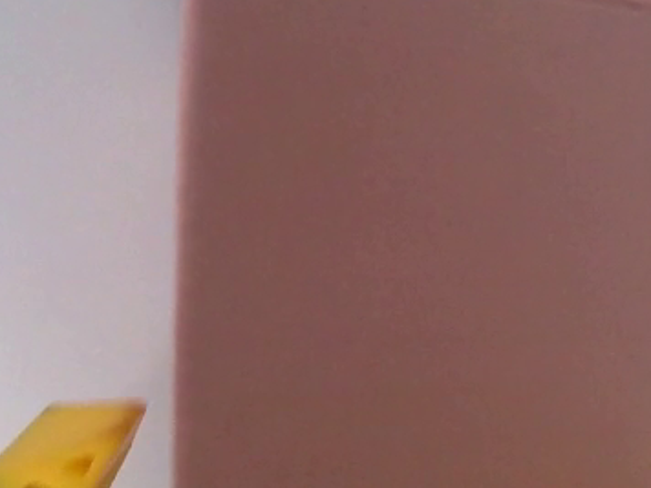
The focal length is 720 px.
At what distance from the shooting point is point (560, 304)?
52mm

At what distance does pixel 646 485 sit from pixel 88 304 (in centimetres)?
74.0

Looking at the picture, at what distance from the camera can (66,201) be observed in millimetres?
737

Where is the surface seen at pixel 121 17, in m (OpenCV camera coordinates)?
(-0.204, -0.228, 0.743)

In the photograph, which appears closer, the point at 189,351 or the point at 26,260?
the point at 189,351

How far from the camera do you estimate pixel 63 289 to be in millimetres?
738

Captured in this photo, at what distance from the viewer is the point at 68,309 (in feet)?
2.430

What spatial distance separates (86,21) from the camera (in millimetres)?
735

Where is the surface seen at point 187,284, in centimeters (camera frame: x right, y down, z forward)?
(-0.9, 0.3, 5.0)

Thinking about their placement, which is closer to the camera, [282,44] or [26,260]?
[282,44]

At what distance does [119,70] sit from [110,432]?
625 millimetres

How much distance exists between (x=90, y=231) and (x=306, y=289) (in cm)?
73.2

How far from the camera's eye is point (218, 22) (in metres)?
0.047

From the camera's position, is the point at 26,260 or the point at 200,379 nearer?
the point at 200,379

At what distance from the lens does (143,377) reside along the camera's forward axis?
76.1cm

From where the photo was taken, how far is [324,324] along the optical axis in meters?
0.051

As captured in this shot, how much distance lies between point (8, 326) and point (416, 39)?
29.73 inches

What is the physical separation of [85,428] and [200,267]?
0.149m

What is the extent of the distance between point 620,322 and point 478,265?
13 mm

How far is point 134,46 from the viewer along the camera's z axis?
748 mm

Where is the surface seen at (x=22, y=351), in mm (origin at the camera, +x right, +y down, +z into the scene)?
(-299, 108, 730)
